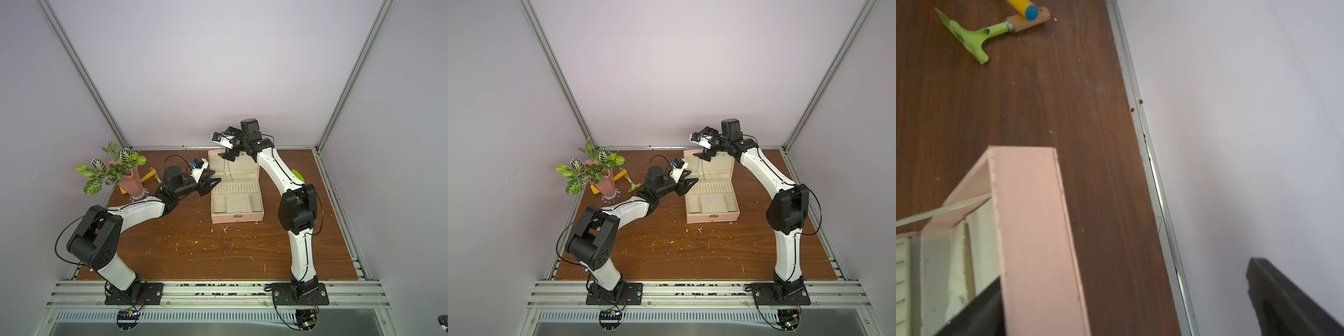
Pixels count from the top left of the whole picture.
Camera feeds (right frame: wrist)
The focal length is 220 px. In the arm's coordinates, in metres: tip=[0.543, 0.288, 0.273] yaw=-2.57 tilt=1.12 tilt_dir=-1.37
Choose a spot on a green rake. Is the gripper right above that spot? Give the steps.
Green rake: at (971, 37)
Going straight down, the gripper lands at: (1006, 272)
Error right in the image ≈ -0.131 m
Error up in the image ≈ 0.288 m
Image right, in the arm's axes = (cos(yaw), sin(yaw)) = (cos(-2.57), sin(-2.57)) = (-0.841, -0.541)
Image up, in the arm's axes = (-sin(yaw), cos(yaw)) = (0.541, -0.841)
Move = error right * image right + error up * image up = -0.131 * (-0.841, -0.541) + 0.288 * (0.541, -0.841) = (0.266, -0.171) m
Goal = tip + move = (0.543, 0.288) + (0.266, -0.171) = (0.809, 0.117) m
Distance to move = sqrt(0.266^2 + (-0.171)^2) = 0.316 m
Lined up (within 0.02 m)? 0.316 >= 0.02, so no
